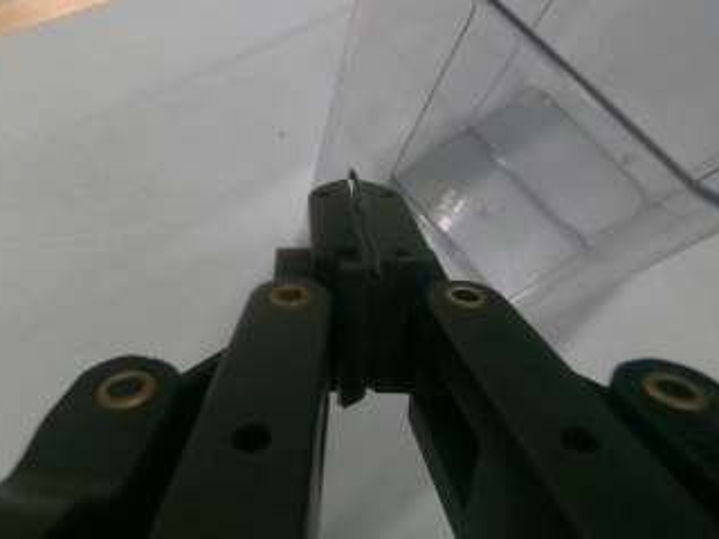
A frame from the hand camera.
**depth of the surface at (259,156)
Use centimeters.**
16.3 centimeters

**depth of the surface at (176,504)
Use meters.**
0.045 meters

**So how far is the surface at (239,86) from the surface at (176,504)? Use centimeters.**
15.8 centimeters

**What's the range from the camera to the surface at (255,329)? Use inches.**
2.8 inches

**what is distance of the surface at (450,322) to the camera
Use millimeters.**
76 millimeters

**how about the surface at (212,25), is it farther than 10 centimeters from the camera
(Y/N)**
Y

